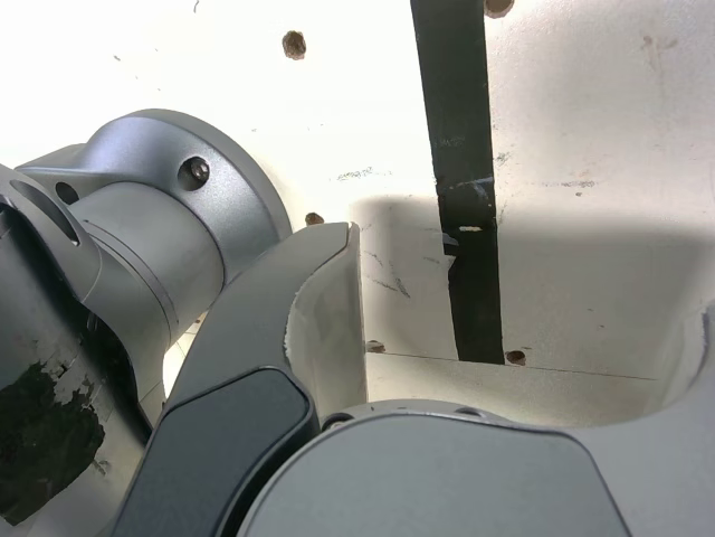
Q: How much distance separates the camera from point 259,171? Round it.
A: 7 inches.
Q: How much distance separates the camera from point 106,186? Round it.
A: 7 inches.
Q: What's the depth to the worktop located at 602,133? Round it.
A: 5 inches.
